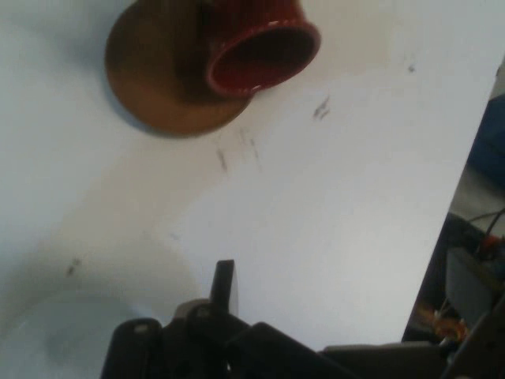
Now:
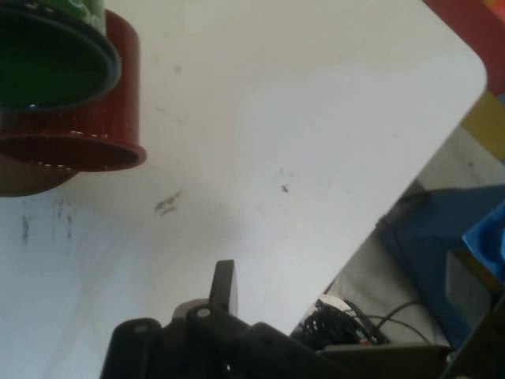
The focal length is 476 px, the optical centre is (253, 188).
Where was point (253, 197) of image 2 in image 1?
[388, 83]
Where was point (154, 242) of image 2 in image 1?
[323, 143]
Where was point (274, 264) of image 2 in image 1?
[426, 132]
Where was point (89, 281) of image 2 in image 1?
[284, 186]
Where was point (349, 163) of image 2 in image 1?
[457, 33]
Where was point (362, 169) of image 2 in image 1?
[469, 35]
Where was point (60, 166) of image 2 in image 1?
[245, 88]
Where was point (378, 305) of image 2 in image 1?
[480, 218]
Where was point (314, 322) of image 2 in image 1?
hidden
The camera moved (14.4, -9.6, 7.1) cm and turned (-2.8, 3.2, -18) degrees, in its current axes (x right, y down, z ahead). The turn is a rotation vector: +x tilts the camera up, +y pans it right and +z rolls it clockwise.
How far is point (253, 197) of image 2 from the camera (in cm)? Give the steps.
In image 1: (388, 83)
Lens distortion: small
With the camera's turn undone = (388, 83) rotated by (2.8, -3.2, 18) degrees = (390, 103)
Shift in x = 390 − 253 = 137 px
Pixels from centre = 390 − 253 = 137 px
Depth = (focal length × move right − pixels from centre × move ahead) ÷ shift = (476 × 14.4 − 137 × 7.1) ÷ 137 = (6854.4 − 972.7) ÷ 137 = 5881.7 ÷ 137 = 42.9 cm
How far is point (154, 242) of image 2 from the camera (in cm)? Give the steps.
In image 1: (323, 143)
Lens distortion: small
With the camera's turn undone = (323, 143) rotated by (2.8, -3.2, 18) degrees = (311, 140)
Shift in x = 311 − 154 = 157 px
Pixels from centre = 311 − 253 = 58 px
Depth = (focal length × move right − pixels from centre × move ahead) ÷ shift = (476 × 14.4 − 58 × 7.1) ÷ 157 = (6854.4 − 411.8) ÷ 157 = 6442.6 ÷ 157 = 41.0 cm
